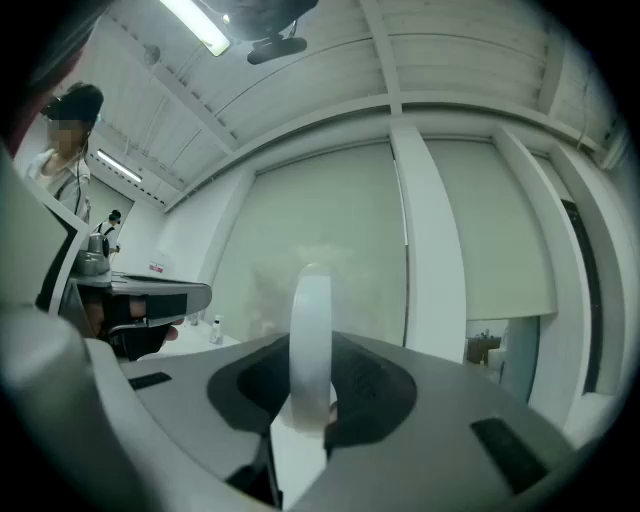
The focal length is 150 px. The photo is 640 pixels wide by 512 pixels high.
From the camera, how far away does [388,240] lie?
826 millimetres

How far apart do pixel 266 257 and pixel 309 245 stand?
1.144ft

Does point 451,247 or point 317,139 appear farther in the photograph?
point 317,139

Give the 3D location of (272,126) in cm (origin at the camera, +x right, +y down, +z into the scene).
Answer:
(-55.3, -145.6, 136.9)

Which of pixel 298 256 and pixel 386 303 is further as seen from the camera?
pixel 298 256

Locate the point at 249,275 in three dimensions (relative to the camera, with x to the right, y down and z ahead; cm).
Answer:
(-54.0, 15.6, 107.0)

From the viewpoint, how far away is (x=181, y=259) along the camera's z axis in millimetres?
1387

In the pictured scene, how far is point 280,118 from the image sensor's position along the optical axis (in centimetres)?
128.1

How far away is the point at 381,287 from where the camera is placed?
2.447 feet

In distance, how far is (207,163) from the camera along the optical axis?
5.920 feet

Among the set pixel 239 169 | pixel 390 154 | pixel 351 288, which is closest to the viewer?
pixel 351 288

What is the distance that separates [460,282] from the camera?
0.478 metres

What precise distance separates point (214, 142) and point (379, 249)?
7.190 ft

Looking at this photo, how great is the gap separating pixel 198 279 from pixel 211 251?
0.285m

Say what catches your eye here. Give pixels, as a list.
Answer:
- flat white plastic handle (312,329)

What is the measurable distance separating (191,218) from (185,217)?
34.8 cm

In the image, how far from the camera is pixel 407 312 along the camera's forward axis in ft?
2.153

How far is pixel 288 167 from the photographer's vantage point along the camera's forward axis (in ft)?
4.903
